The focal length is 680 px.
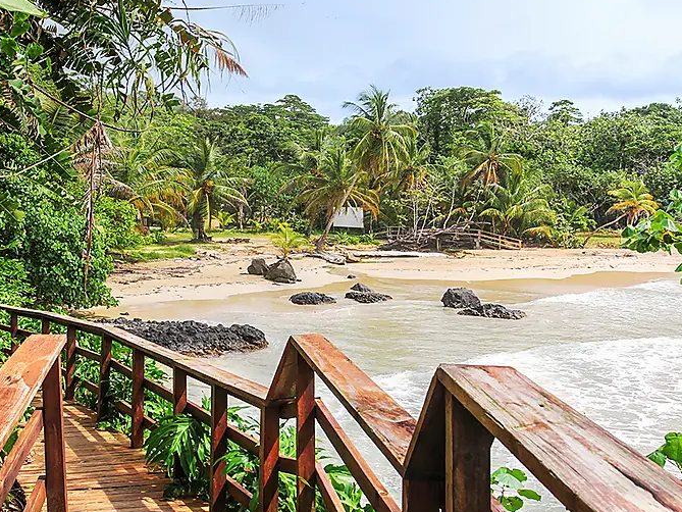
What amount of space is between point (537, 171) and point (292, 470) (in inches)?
1395

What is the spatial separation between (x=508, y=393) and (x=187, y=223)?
3174cm

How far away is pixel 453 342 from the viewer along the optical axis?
44.2 ft

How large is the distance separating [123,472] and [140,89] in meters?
2.15

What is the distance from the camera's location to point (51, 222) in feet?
32.4

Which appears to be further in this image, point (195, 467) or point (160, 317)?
point (160, 317)

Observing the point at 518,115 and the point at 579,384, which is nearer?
the point at 579,384

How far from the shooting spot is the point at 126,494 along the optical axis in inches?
131

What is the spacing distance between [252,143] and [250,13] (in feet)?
129

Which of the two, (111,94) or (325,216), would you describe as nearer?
(111,94)

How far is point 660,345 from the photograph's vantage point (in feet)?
45.9

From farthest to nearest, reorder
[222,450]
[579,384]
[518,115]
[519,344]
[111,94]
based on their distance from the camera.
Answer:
1. [518,115]
2. [519,344]
3. [579,384]
4. [111,94]
5. [222,450]

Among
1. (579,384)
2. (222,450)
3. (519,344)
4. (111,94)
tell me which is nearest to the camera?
(222,450)

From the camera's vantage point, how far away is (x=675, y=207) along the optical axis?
11.7ft

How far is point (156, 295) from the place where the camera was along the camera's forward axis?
58.0 feet

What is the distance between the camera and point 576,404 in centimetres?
980

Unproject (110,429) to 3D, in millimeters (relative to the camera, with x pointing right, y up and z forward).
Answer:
(-1622, -1226, 4645)

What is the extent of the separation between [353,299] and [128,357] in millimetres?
11669

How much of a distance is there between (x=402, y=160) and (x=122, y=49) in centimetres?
2785

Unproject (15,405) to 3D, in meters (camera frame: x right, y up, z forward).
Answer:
(-0.72, -0.33, 1.45)

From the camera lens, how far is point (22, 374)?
1666mm

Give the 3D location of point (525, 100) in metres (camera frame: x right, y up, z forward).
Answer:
(12.40, 10.55, 47.37)

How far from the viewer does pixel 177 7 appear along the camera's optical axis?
3.49 metres
